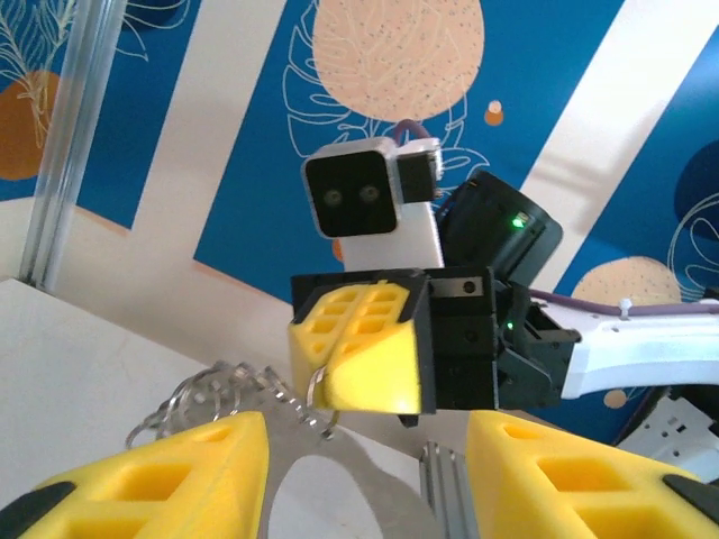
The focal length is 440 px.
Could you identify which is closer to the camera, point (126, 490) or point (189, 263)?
point (126, 490)

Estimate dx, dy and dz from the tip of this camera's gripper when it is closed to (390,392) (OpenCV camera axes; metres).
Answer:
(0.009, 0.007, 0.058)

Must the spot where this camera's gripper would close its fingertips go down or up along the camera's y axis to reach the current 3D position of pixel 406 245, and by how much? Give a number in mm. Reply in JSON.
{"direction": "up", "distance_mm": 47}

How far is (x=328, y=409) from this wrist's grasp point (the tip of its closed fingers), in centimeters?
5.3

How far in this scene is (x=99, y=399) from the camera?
21.43 inches

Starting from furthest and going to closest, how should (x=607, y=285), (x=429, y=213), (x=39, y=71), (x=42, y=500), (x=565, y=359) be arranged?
(x=607, y=285), (x=39, y=71), (x=565, y=359), (x=429, y=213), (x=42, y=500)

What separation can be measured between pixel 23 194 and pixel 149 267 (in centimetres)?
20.4

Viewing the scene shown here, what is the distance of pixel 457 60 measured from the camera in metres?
0.611

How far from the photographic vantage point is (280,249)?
703 millimetres

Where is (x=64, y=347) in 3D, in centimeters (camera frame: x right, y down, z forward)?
(-40.3, 10.7, 59.7)

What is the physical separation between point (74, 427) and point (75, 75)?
484mm

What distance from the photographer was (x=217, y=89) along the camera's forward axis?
64.6cm

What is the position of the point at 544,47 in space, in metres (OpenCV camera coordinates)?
(0.251, -0.302, 0.598)

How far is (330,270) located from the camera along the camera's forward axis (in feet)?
2.309

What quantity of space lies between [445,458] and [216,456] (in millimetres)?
747

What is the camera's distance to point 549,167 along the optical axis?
638mm

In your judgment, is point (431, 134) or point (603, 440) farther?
point (603, 440)

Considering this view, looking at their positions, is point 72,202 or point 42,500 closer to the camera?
point 42,500

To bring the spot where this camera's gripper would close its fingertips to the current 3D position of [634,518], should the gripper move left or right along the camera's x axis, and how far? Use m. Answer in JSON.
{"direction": "right", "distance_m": 0.035}

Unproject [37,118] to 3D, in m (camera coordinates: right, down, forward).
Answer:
(-0.453, -0.211, 0.614)

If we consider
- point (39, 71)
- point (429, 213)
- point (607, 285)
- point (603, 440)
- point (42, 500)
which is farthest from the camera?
point (603, 440)

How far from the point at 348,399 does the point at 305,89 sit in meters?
0.583

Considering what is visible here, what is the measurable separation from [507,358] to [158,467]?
242 mm

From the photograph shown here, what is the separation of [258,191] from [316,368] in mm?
575

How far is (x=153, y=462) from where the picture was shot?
7.2 centimetres

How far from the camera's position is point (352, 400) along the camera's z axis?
14.4 cm

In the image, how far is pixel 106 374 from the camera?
1.919ft
